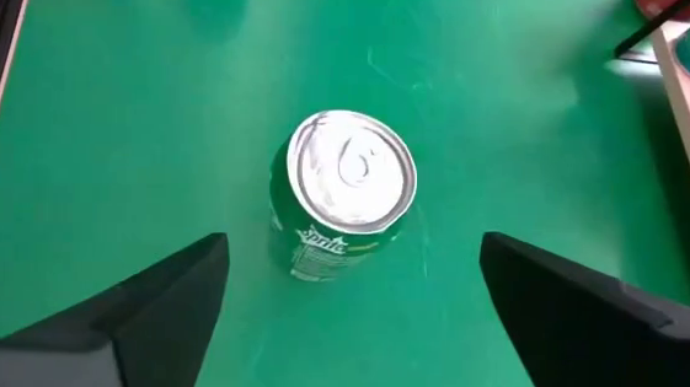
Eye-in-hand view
the can located at [347, 194] offset left or right:
Left: 2 millimeters.
